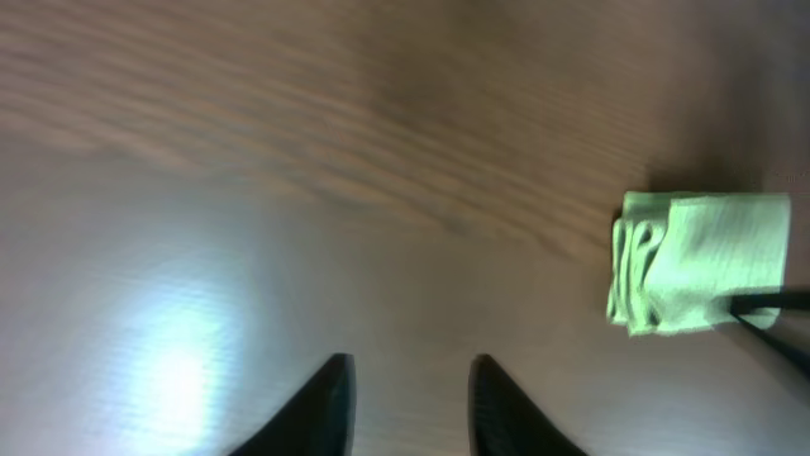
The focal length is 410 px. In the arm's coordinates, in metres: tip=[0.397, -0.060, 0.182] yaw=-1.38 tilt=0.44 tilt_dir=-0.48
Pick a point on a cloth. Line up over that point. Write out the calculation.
Cloth: pixel (699, 242)
Spot straight below the gripper: (327, 245)
Gap right in the image ~ 0.284 m
Gap up in the image ~ -0.002 m
Image right, in the arm's axes = (cos(yaw), sin(yaw)) = (cos(-1.38), sin(-1.38)) = (0.190, -0.982)
Image up, in the arm's axes = (-sin(yaw), cos(yaw)) = (0.982, 0.190)
Move = gap right * image right + gap up * image up = 0.284 * (0.190, -0.982) + (-0.002) * (0.982, 0.190) = (0.052, -0.279) m
New position = tip + move = (0.397, -0.060) + (0.052, -0.279) = (0.449, -0.339) m
Length of the move = sqrt(0.052**2 + (-0.279)**2) = 0.284 m
Already lined up (within 0.02 m)? 0.284 >= 0.02, so no
